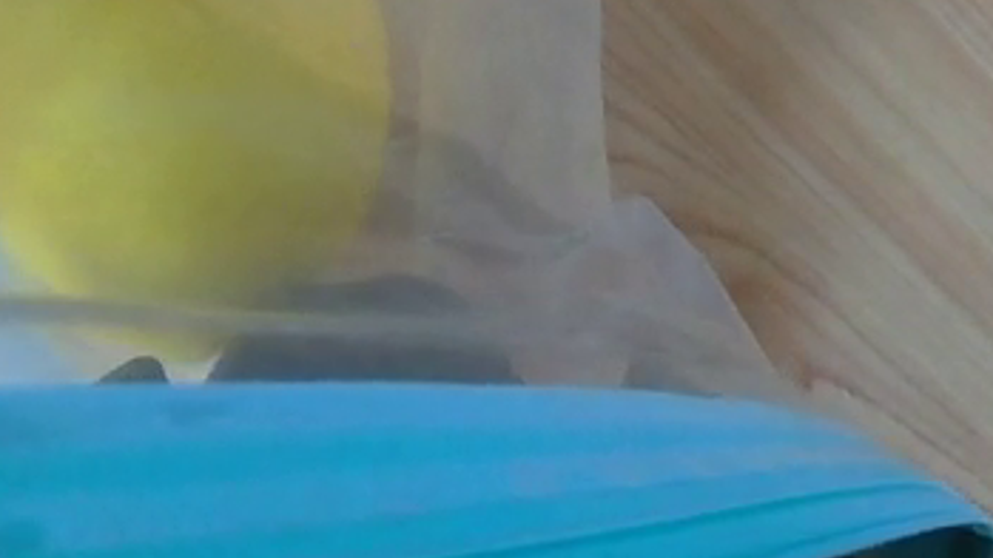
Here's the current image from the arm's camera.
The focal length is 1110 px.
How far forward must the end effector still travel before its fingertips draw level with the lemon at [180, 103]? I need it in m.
about 0.063 metres
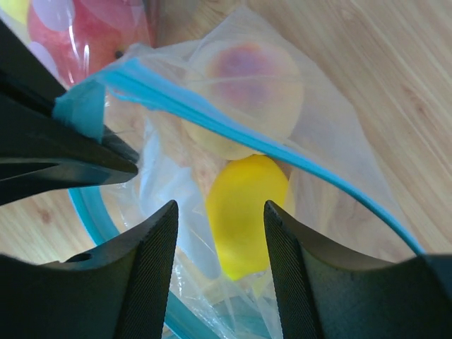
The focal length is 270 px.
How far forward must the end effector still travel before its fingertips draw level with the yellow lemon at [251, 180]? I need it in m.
about 0.034 metres
